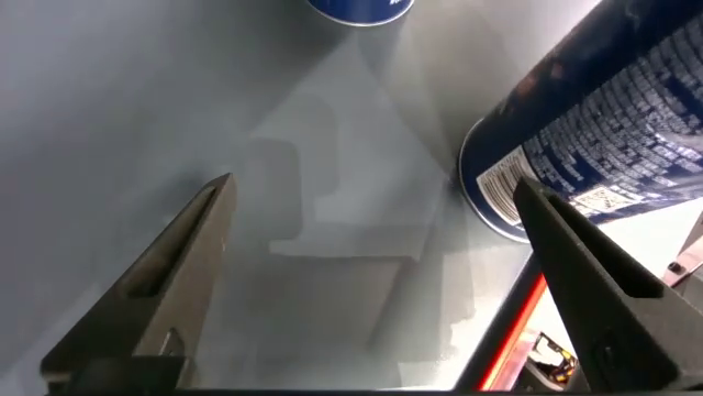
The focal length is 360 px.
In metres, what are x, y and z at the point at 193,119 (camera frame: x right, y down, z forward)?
(-0.071, -0.038, 0.161)

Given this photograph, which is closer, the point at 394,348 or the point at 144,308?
the point at 144,308

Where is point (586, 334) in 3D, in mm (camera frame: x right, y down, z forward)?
(57, 32, 89)

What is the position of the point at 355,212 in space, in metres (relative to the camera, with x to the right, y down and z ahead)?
(0.001, 0.003, 0.154)

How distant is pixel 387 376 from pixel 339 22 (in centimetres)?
16.4

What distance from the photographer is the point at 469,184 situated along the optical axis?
0.517ft

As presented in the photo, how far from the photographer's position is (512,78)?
0.180 metres

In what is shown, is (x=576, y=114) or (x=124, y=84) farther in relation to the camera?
(x=124, y=84)

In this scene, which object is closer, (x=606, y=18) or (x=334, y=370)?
(x=606, y=18)

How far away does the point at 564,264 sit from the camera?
9.7cm

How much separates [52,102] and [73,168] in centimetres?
3.4

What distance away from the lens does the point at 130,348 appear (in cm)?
6.4

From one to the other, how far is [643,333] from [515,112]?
0.078 metres

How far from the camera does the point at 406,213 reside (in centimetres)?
15.5

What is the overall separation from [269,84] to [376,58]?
5.3cm

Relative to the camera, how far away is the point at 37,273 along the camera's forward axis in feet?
0.450

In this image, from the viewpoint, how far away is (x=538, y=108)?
0.366 feet

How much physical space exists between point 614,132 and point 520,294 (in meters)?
0.085

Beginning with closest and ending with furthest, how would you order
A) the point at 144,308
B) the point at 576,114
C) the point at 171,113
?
the point at 144,308, the point at 576,114, the point at 171,113

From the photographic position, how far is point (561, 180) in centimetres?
11.1

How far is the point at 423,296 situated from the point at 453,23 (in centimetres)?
14.0

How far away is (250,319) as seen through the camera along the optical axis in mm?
138

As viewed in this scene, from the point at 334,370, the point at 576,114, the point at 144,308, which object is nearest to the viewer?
the point at 144,308
